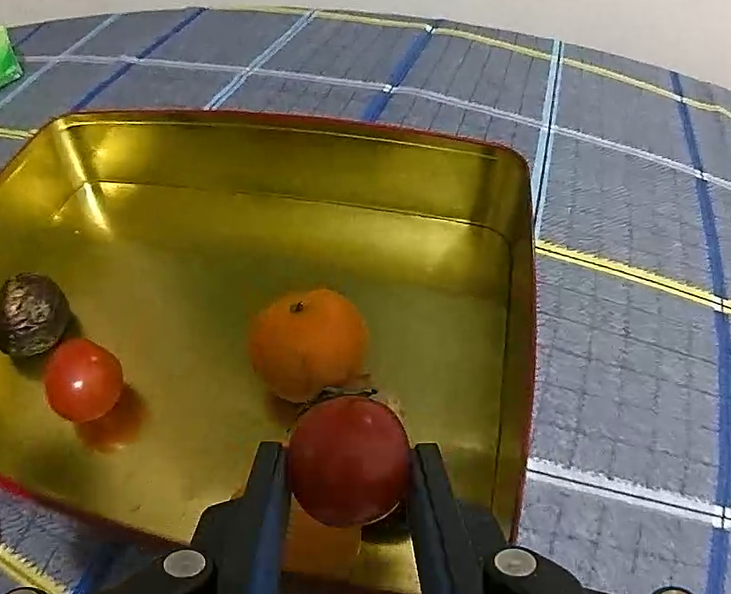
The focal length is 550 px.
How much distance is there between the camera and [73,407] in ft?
0.56

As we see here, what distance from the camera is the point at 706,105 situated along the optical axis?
1.171ft

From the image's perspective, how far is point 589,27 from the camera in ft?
1.56

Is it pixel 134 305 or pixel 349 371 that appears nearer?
pixel 349 371

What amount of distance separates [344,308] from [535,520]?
0.10m

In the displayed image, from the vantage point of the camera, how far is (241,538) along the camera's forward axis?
83 mm

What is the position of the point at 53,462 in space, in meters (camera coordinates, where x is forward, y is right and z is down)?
(0.176, -0.118, 0.062)

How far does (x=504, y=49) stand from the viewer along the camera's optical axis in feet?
1.27

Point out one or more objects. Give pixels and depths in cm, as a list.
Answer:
- tomato (347, 459): 10.6 cm

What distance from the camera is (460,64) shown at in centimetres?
36.6

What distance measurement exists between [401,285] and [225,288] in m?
0.07

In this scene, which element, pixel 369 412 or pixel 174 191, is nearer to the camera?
pixel 369 412

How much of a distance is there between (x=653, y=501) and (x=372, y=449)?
0.13 metres

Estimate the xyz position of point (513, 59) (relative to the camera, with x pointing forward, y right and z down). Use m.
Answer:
(0.374, 0.112, -0.179)

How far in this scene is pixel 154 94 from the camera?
344mm

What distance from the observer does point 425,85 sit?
342mm

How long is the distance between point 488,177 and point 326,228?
77 mm

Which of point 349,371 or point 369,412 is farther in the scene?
point 349,371
